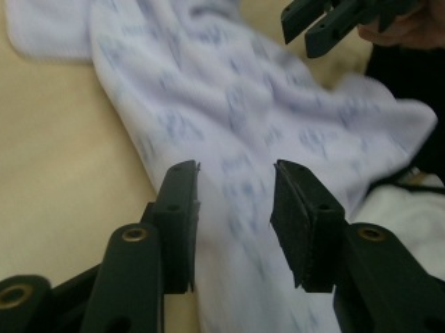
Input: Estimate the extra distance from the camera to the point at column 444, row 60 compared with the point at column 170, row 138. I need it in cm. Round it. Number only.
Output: 21
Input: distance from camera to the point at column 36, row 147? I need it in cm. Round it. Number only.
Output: 14
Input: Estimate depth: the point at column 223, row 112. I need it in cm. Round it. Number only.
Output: 17
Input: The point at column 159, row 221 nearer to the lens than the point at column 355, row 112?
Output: Yes
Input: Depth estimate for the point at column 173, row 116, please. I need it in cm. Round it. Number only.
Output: 16
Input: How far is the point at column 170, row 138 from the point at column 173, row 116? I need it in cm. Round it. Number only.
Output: 2
